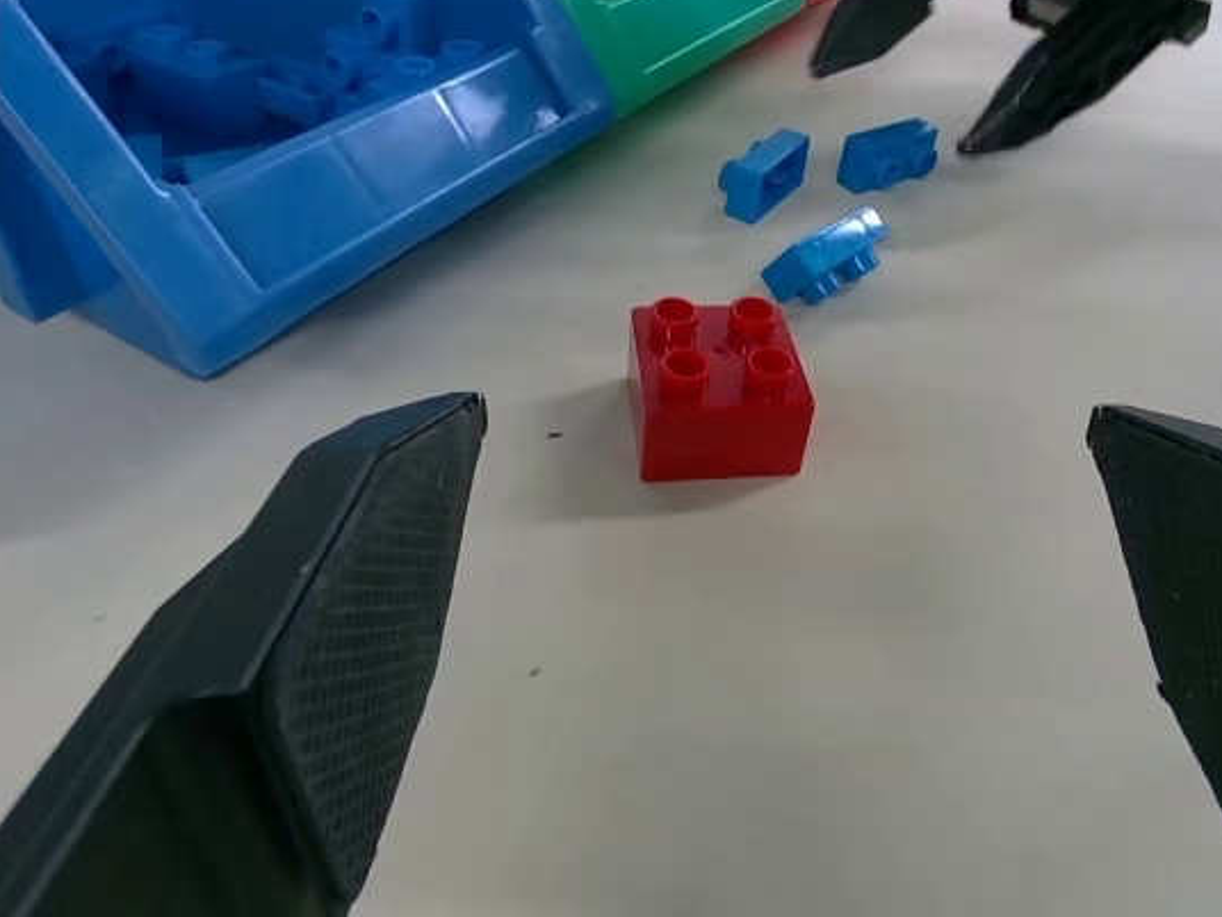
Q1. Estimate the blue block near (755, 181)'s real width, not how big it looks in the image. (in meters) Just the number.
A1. 0.02

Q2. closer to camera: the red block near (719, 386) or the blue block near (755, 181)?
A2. red block

